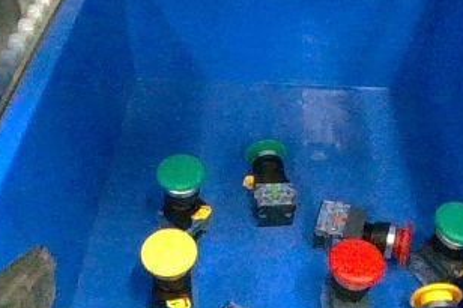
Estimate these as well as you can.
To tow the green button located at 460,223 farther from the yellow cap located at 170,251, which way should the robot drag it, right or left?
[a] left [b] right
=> [b]
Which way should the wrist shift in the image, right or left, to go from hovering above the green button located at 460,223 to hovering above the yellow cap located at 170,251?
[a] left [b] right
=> [a]
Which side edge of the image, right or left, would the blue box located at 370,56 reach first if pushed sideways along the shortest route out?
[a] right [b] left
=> [a]
